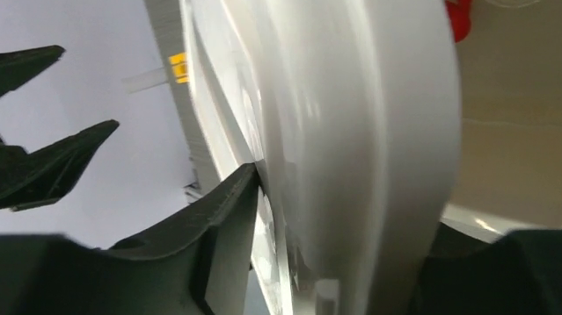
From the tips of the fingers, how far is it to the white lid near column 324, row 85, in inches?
3.1 in
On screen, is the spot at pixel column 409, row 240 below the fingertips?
yes
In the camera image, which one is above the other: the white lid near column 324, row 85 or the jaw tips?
the white lid near column 324, row 85
